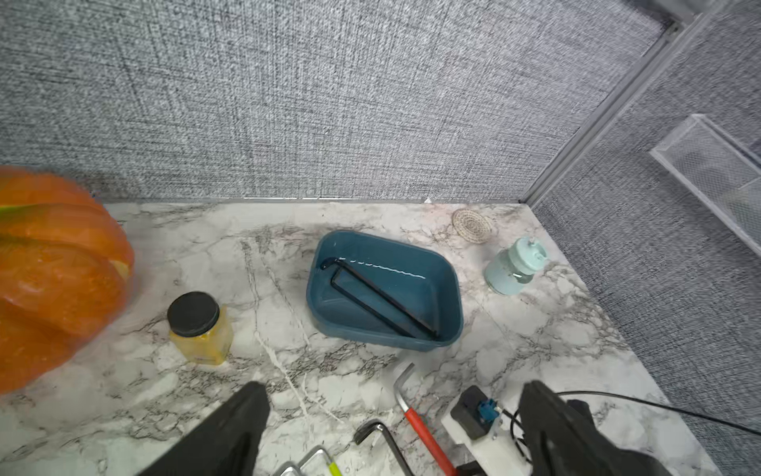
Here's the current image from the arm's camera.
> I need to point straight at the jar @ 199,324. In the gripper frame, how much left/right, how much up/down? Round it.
Move the gripper 19 cm to the left and 10 cm down.
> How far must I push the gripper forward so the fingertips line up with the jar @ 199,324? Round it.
About 14 cm along the axis.
